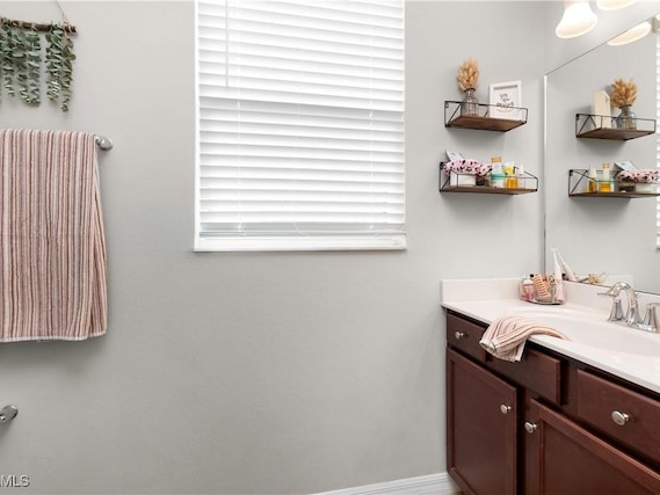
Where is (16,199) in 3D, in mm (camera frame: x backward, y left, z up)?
(-1085, 1064, 162)

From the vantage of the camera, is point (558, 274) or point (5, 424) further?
point (558, 274)

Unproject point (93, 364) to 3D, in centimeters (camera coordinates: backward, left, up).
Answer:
(-123, 91, -45)

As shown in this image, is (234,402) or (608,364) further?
(234,402)

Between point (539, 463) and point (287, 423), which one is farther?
point (287, 423)

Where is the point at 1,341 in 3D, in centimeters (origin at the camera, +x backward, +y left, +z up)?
(-108, 111, -32)

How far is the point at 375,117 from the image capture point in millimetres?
1479

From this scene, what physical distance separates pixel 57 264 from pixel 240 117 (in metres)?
0.87

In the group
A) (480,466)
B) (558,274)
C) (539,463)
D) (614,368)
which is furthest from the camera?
(558,274)

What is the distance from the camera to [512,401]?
112 cm

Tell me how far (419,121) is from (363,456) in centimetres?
152

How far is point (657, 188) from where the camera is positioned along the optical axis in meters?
1.24

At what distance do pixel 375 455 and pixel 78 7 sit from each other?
2155 millimetres

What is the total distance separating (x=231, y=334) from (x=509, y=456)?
3.56ft

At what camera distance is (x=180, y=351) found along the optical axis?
1296 millimetres

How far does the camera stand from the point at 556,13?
1.59 metres

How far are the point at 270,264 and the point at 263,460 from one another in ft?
2.71

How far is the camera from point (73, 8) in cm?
118

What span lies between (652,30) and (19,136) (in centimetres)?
227

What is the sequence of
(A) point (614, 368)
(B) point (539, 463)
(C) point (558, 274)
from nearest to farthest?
(A) point (614, 368) → (B) point (539, 463) → (C) point (558, 274)

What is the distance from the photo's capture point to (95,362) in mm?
1233

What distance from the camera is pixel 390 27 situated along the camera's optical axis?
1.49 metres

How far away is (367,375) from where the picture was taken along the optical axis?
1.47 metres
